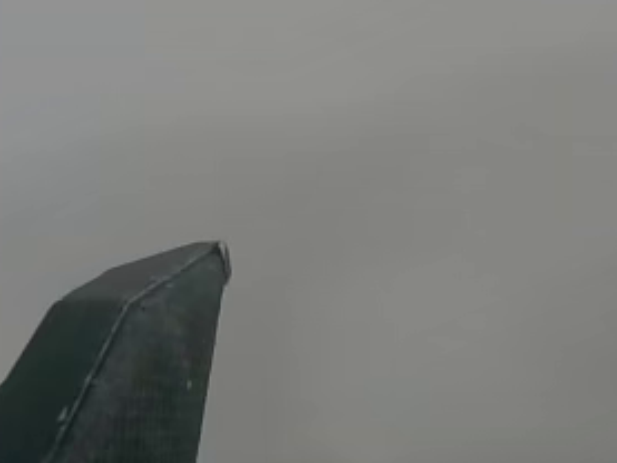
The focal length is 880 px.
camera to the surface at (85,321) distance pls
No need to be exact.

7 centimetres

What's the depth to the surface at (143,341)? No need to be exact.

8 centimetres

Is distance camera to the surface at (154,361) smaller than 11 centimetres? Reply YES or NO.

YES

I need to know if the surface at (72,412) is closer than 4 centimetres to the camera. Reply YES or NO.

NO

